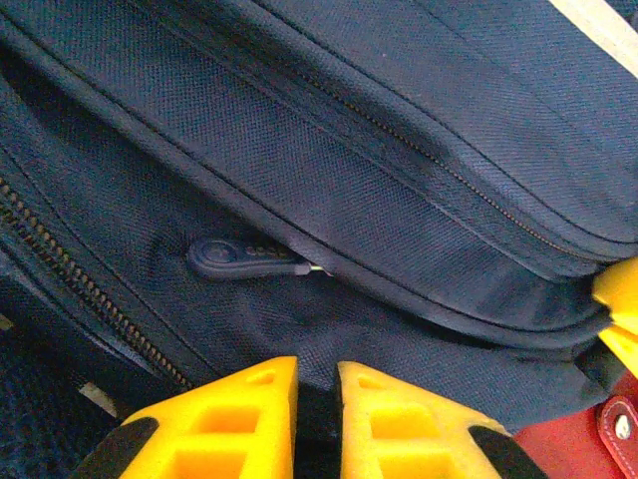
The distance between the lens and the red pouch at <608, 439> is 0.16 metres.
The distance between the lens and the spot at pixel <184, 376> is 0.09 metres.
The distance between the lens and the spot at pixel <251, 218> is 0.10 metres.
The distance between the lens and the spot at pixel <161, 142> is 0.10 metres.
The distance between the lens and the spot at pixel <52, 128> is 0.10 metres.
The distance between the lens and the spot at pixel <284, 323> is 0.11 metres.
